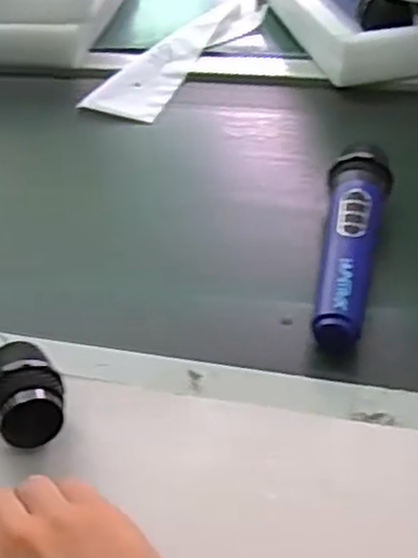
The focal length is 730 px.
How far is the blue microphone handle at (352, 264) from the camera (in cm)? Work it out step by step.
Edge pixels: (364, 147), (340, 356)
True span ≈ 15.4 cm
Span in pixels = √((364 - 340)² + (356 - 147)²) = 210 px
Depth = focal length × true span / span in pixels = 730 × 15.4 / 210 = 53.5 cm
